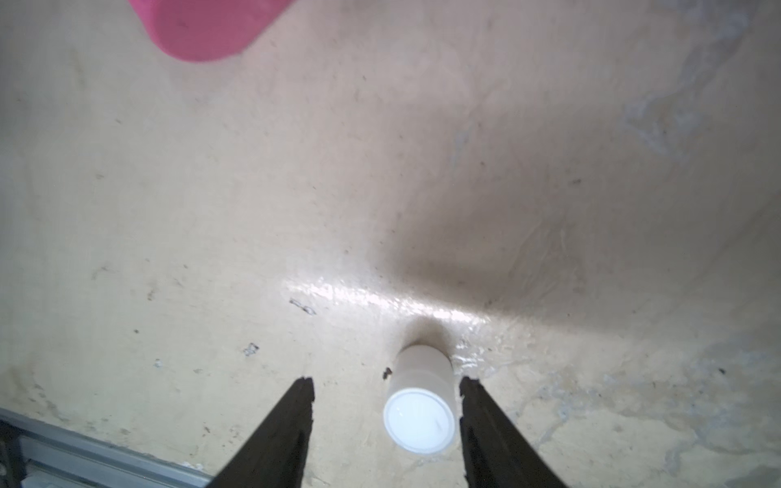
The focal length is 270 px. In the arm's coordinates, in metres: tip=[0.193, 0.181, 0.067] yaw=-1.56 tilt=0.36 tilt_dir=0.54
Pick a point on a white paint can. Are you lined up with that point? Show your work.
White paint can: at (419, 414)
Going straight down, the gripper lands at: (408, 322)
Error right in the image ≈ 0.009 m
Error up in the image ≈ -0.026 m
Image right, in the arm's axes = (cos(yaw), sin(yaw)) = (cos(-1.56), sin(-1.56)) = (0.011, -1.000)
Image up, in the arm's axes = (-sin(yaw), cos(yaw)) = (1.000, 0.011)
Move = error right · image right + error up · image up = 0.009 · (0.011, -1.000) + (-0.026) · (1.000, 0.011) = (-0.026, -0.009) m
Goal = tip + move = (0.193, 0.181) + (-0.026, -0.009) = (0.167, 0.172) m
Distance to move = √((-0.026)² + (-0.009)²) = 0.028 m
Lined up (within 0.02 m)? 0.028 ≥ 0.02, so no
